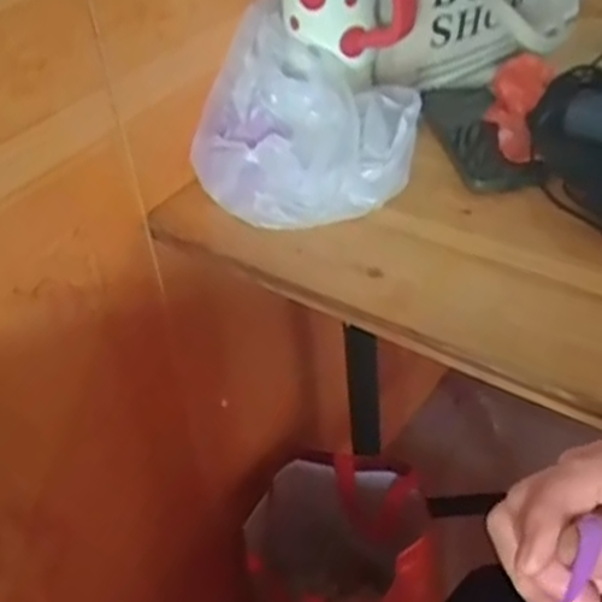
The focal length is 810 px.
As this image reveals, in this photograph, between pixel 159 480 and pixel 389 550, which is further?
pixel 389 550

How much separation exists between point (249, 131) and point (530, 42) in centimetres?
27.8

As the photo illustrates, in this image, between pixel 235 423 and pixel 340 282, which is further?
pixel 235 423

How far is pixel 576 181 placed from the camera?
26.96 inches

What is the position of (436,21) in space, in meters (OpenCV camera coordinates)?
(0.131, -0.271, 0.783)

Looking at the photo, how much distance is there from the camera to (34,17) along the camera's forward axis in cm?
57.7

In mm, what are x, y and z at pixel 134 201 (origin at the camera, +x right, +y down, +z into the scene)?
(-148, -88, 719)

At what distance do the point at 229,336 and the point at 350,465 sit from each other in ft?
0.980

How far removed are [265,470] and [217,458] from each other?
10.5 cm

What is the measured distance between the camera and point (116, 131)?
0.671 meters

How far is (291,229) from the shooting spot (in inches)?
26.93

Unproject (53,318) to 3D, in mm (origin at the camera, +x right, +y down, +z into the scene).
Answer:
(-208, 15, 686)

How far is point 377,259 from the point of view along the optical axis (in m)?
0.649

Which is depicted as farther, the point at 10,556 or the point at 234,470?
the point at 234,470

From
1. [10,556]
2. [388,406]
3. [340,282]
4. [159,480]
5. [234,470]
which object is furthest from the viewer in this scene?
[388,406]

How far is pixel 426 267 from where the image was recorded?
642 mm

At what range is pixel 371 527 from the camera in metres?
1.114

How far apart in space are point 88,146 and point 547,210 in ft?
1.264

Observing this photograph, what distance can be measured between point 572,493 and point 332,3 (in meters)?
0.525

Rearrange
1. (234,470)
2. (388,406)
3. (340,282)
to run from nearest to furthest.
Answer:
1. (340,282)
2. (234,470)
3. (388,406)

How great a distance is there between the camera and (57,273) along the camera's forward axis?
26.64 inches

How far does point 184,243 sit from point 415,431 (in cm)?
84.8

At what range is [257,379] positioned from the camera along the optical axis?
0.978 m
